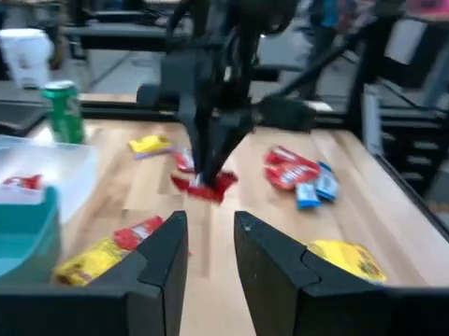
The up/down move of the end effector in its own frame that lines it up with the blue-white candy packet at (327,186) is 132 mm down.
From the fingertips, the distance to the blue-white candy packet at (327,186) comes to 433 mm.
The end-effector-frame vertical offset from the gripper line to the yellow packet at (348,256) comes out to 166 mm down.
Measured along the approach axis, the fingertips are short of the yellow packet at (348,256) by 211 mm.
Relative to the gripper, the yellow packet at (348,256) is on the right.
